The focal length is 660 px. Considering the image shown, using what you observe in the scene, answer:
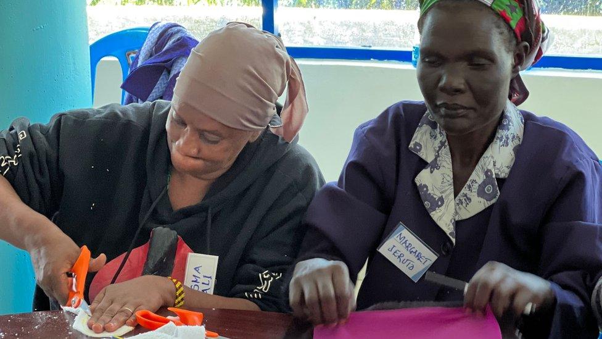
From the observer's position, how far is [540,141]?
140 cm

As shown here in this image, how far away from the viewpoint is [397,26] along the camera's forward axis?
11.4 ft

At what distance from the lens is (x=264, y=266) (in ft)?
4.90

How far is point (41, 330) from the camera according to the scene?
1144 mm

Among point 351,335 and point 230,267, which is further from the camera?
point 230,267

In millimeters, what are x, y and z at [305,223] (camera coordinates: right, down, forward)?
(9, 121, 1474)

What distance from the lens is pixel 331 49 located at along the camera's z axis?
3527 millimetres

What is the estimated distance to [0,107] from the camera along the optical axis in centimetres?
209

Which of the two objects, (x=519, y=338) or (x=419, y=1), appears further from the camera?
(x=419, y=1)

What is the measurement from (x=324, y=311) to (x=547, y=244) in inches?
19.3

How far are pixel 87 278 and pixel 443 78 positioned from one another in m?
0.91

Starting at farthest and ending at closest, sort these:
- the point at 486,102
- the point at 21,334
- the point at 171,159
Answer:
the point at 171,159, the point at 486,102, the point at 21,334

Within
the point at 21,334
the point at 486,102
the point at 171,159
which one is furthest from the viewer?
the point at 171,159

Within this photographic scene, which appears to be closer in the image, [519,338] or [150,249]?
[519,338]

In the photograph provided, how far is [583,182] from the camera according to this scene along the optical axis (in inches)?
52.3

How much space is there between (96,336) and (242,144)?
1.98 feet

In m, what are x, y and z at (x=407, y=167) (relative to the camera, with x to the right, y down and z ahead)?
(0.24, 0.00, 1.48)

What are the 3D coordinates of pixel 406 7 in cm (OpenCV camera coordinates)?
(55, -84, 343)

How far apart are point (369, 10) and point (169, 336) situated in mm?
2692

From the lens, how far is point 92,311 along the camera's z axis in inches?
47.2

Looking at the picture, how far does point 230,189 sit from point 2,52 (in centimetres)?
99

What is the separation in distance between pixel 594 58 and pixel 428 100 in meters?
2.13

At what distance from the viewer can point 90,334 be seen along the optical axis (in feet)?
3.72
